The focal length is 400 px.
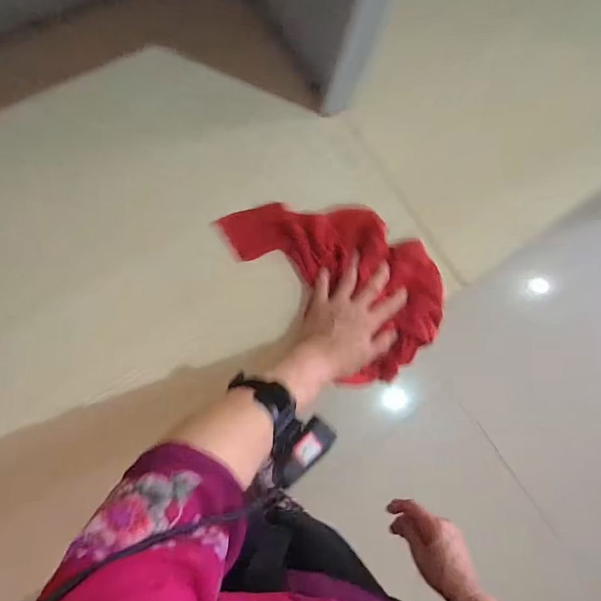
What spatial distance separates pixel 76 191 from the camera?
481mm

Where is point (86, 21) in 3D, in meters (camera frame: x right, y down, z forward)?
(-0.316, -0.413, 0.600)

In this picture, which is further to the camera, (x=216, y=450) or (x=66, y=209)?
(x=66, y=209)

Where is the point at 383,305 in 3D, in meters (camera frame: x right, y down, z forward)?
(0.104, 0.006, 0.502)

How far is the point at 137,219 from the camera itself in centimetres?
49.8

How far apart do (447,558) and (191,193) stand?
533mm

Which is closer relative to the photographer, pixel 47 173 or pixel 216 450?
pixel 216 450

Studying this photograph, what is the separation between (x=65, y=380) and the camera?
1.529ft

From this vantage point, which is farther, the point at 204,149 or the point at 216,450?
the point at 204,149

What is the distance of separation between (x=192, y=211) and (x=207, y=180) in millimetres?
45

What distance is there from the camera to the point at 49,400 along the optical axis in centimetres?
46.2

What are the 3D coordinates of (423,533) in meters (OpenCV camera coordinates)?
(0.150, 0.283, 0.490)

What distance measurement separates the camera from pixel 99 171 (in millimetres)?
483

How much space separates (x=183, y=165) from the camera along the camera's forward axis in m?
0.510

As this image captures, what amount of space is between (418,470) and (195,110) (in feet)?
2.605

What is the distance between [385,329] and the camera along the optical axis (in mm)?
500

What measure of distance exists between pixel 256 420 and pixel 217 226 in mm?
267

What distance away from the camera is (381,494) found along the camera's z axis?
34.78 inches

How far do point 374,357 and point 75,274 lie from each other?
37.1 cm

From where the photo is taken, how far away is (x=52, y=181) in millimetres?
481

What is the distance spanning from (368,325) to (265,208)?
0.192 m
